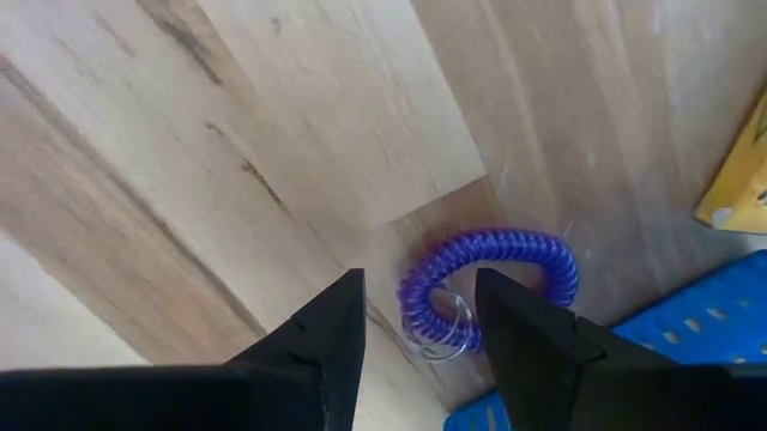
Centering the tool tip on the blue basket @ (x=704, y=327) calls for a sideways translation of 3.3 inches right.
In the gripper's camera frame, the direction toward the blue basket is down.
